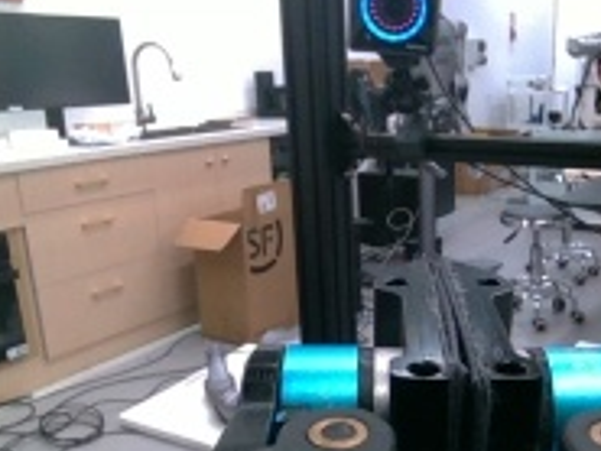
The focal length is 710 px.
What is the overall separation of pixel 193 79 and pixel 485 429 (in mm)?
3672

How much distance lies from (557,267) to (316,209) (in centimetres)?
266.1

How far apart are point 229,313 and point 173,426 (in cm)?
74.5

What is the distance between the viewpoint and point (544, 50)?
5.140 m

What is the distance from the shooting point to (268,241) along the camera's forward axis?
2930mm

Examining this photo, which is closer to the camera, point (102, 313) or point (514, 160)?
point (514, 160)

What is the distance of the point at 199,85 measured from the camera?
3.660 meters

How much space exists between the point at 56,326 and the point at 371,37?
205.1cm

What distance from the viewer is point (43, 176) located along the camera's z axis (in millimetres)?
2645

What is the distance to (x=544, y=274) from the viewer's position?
336.3 cm

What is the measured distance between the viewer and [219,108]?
148.22 inches

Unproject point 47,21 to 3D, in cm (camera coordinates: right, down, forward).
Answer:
(-99.9, -80.8, 301.0)

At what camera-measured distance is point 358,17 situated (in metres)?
1.045

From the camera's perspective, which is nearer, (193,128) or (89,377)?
(89,377)

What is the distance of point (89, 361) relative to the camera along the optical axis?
9.235 feet

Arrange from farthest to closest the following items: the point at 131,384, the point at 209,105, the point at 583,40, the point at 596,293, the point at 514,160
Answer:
the point at 583,40, the point at 209,105, the point at 596,293, the point at 131,384, the point at 514,160

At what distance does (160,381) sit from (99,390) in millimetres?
219

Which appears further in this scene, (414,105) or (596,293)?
(596,293)

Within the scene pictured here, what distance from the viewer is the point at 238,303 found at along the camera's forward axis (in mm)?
2888

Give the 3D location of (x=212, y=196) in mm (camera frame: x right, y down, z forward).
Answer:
(-384, -125, 3253)

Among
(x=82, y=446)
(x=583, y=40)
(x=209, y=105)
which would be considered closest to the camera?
(x=82, y=446)

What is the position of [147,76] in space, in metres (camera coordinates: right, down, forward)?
(-0.692, -0.682, 3.421)

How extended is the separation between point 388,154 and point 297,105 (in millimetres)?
188
